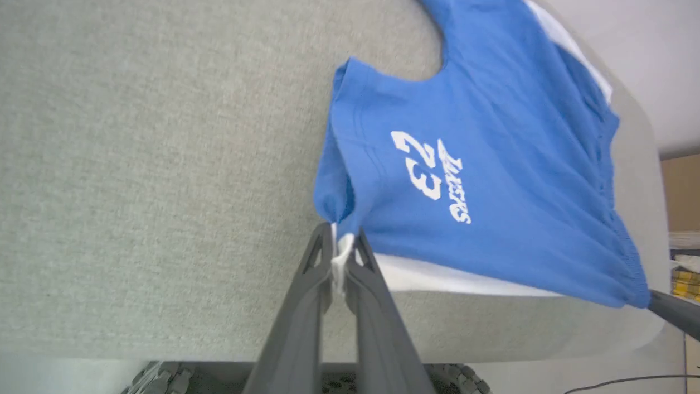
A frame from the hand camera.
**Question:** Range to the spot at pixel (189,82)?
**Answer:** Around 15.2 centimeters.

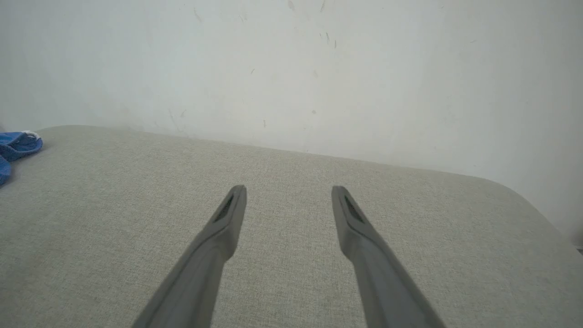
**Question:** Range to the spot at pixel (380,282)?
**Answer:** Around 6.2 centimeters.

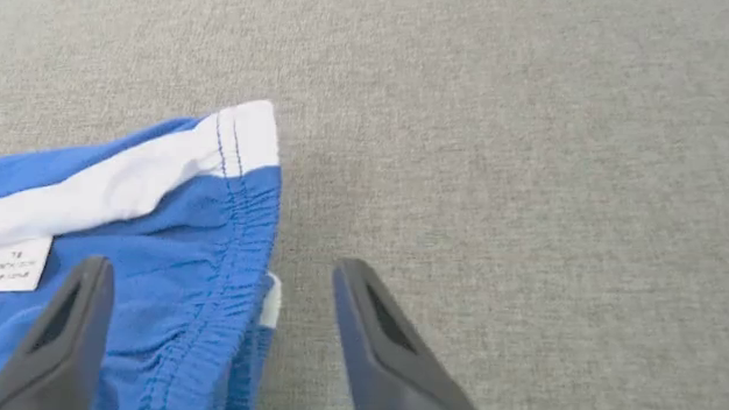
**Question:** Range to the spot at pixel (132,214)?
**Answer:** Around 18.5 centimeters.

